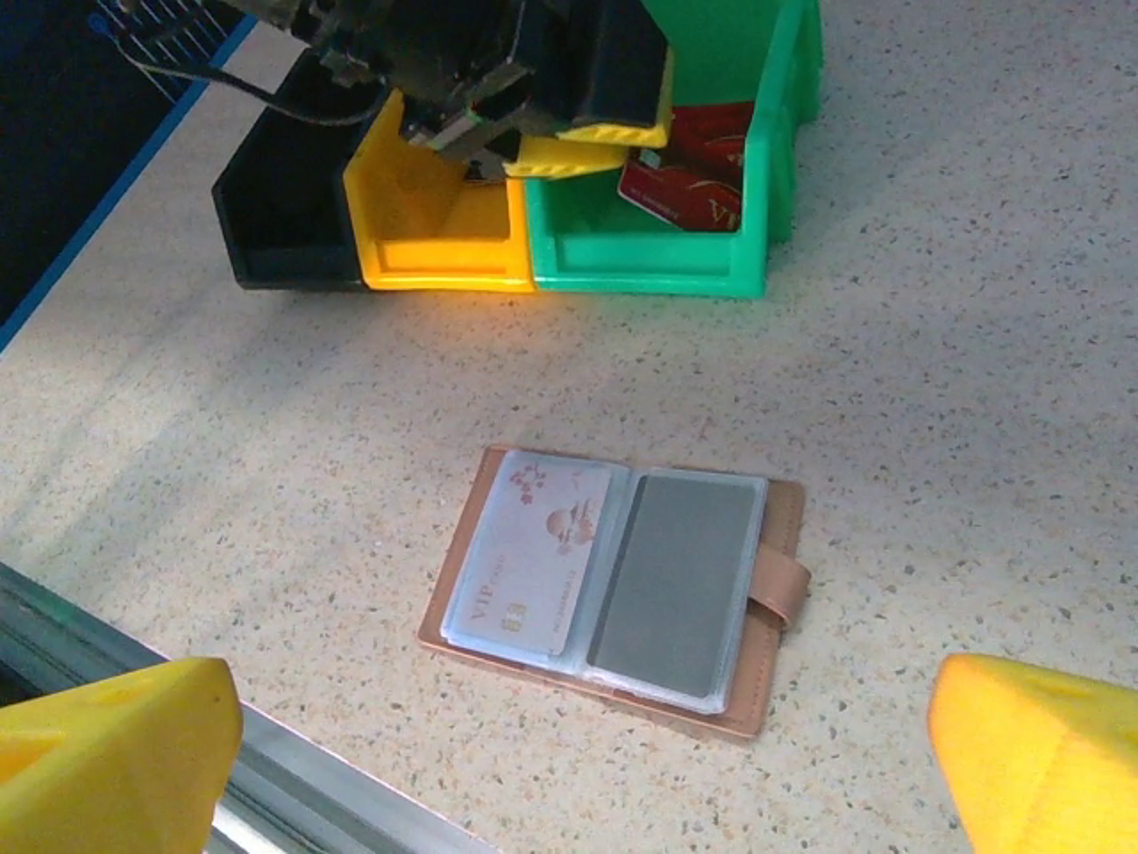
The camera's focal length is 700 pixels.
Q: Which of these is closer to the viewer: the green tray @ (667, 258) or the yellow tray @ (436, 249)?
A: green tray
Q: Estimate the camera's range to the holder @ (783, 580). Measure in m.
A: 0.267
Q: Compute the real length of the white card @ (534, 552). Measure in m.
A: 0.094
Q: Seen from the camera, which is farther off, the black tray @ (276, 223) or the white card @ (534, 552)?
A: black tray
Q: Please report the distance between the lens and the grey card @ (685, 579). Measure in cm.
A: 28.0
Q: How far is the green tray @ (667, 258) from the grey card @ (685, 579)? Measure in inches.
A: 5.9
